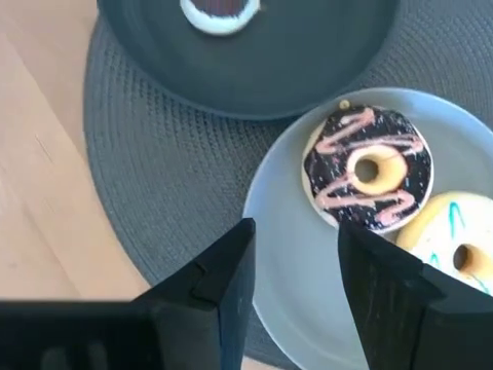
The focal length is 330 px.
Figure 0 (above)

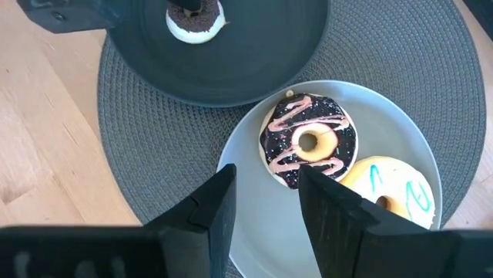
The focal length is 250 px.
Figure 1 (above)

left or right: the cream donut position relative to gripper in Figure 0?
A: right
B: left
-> A: right
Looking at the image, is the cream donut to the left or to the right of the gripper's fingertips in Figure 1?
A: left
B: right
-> B: right
